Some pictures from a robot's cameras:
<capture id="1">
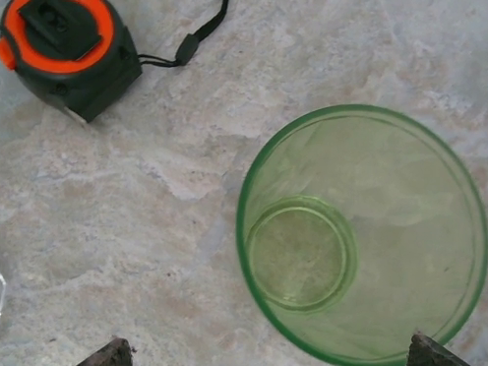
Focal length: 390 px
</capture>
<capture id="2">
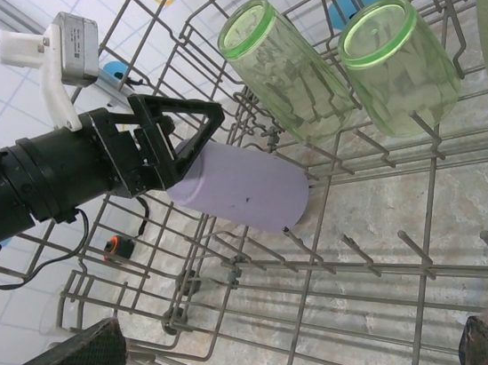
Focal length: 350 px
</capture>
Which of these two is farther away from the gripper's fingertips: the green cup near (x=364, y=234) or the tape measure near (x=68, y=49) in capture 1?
the tape measure
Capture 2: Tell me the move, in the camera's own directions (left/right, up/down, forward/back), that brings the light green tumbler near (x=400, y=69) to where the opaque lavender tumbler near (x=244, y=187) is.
123 mm left / 85 mm down / 53 mm forward
